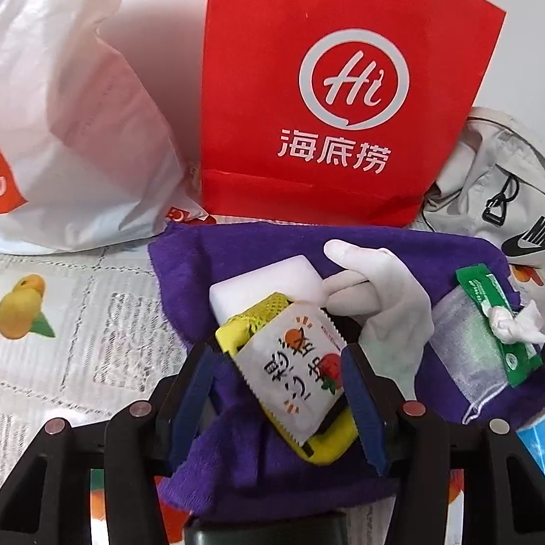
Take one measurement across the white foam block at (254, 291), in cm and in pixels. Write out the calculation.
True size ≈ 8.3 cm
Edge pixels: (209, 299), (322, 279)
Size in the image = √((322 − 209)² + (299 − 279)²) = 115 px
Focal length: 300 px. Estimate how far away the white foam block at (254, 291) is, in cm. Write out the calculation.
Distance from the camera = focal length × true size ÷ size in the image = 300 × 8.3 ÷ 115 = 21.7 cm
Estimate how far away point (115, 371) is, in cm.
18.6
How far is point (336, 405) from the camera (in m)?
0.162
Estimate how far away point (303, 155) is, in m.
0.241
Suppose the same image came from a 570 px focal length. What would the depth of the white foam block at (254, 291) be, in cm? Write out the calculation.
Distance from the camera = focal length × true size ÷ size in the image = 570 × 8.3 ÷ 115 = 41.1 cm
